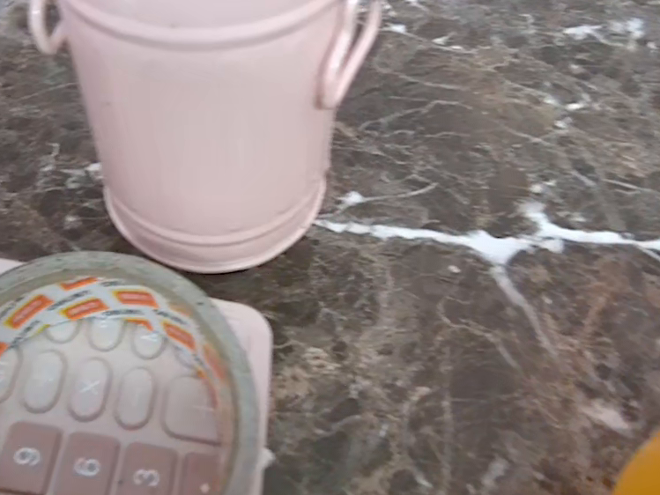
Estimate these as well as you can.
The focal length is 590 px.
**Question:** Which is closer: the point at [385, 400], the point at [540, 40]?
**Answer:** The point at [385, 400].

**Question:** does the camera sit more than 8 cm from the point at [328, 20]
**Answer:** Yes.

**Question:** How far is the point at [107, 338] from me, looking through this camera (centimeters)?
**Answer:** Roughly 17.8 cm.

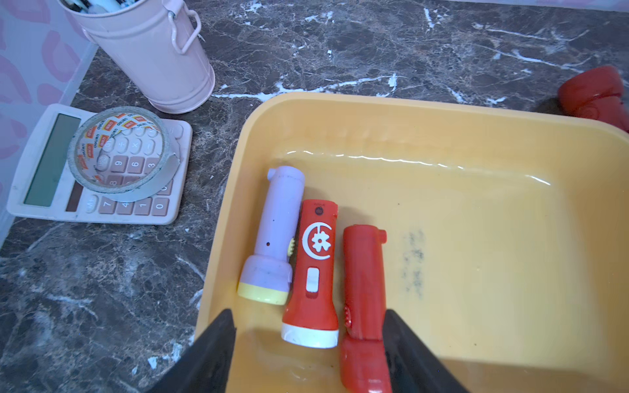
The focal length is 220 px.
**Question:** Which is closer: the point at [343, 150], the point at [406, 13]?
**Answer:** The point at [343, 150].

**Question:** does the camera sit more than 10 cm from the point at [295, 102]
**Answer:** Yes.

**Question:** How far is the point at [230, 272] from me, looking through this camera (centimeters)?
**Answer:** Roughly 18.2 cm.

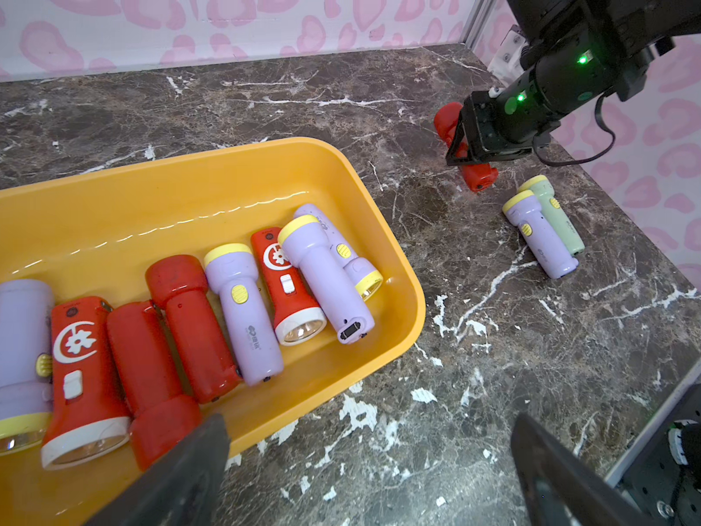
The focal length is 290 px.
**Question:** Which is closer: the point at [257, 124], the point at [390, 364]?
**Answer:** The point at [390, 364].

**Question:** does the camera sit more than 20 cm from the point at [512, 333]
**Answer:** Yes.

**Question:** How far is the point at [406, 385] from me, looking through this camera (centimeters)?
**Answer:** Roughly 30.0 cm.

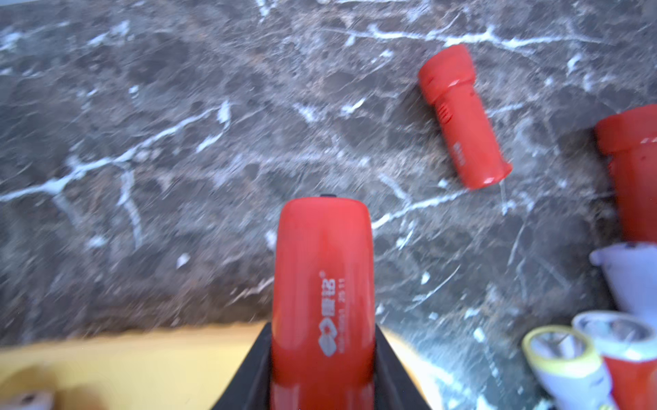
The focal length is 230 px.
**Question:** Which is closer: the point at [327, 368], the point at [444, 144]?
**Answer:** The point at [327, 368].

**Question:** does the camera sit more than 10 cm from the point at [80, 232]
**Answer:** Yes.

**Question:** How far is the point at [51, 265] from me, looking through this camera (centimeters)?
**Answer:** Roughly 21.2 cm.

